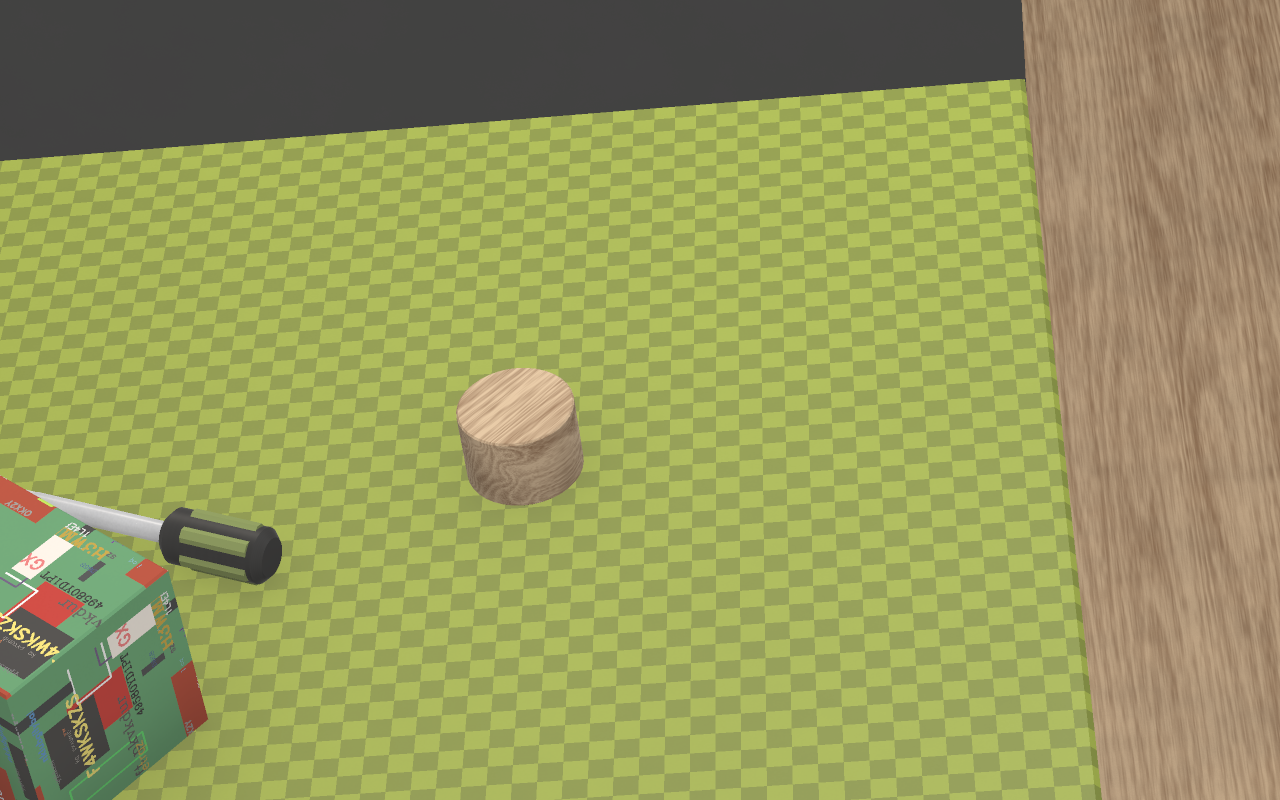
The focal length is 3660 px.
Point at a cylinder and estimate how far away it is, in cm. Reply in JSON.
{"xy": [520, 436], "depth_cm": 125.2}
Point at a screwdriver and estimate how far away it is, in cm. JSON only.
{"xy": [192, 538], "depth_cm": 124.6}
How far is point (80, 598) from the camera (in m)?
1.155
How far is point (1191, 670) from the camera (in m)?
2.328
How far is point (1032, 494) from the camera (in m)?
1.244
